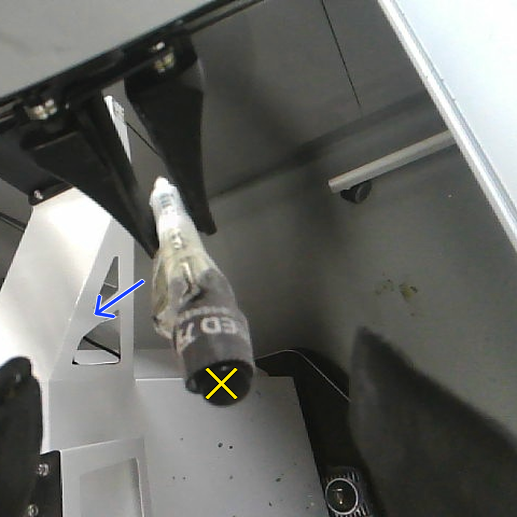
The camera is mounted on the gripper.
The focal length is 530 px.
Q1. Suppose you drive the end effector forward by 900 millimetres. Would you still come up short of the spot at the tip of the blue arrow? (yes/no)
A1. No.

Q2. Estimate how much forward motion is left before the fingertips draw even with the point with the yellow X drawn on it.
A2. About 9 millimetres along the axis.

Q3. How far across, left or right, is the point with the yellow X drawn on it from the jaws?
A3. From here, 5 millimetres right.

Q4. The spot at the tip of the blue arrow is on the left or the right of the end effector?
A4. Left for the spot at the tip of the blue arrow.

